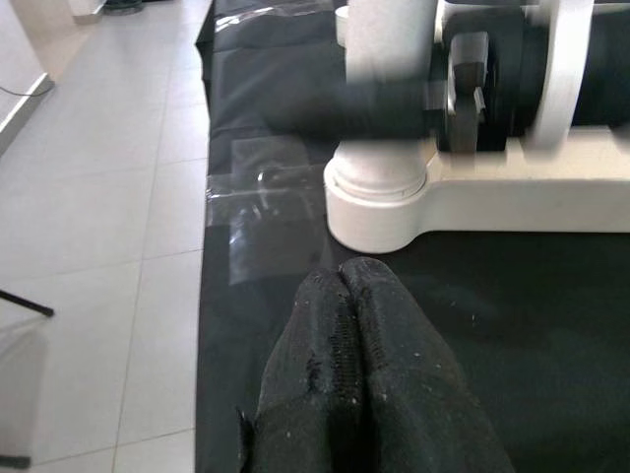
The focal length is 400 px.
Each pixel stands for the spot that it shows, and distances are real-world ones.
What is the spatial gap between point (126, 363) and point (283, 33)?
91.1cm

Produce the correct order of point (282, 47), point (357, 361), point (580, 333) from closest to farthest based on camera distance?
point (357, 361), point (580, 333), point (282, 47)

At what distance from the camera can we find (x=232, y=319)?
24.6 cm

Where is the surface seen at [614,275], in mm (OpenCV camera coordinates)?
(191, 25, 257)

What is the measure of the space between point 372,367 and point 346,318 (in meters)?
0.01

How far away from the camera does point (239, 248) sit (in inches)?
11.37

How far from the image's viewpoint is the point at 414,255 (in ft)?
0.88

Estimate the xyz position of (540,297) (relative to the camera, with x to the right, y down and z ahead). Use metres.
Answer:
(0.140, 0.038, 0.250)

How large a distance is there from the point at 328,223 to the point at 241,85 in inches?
9.70

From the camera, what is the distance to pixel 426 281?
0.831 ft

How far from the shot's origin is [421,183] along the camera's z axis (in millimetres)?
238

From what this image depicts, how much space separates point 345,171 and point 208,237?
116 mm

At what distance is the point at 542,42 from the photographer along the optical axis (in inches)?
5.47

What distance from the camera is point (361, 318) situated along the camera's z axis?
0.07 meters

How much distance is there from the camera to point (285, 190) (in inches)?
12.90

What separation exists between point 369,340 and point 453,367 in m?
0.01

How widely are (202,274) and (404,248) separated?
138mm

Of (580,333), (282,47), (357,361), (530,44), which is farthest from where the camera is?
(282,47)

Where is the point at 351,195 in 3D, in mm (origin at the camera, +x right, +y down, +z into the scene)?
(21, -26, 254)

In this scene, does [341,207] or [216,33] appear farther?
[216,33]

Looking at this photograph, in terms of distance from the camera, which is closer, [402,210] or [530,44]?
[530,44]

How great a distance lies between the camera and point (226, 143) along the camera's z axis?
0.38m

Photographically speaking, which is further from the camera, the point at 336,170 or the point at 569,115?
the point at 336,170
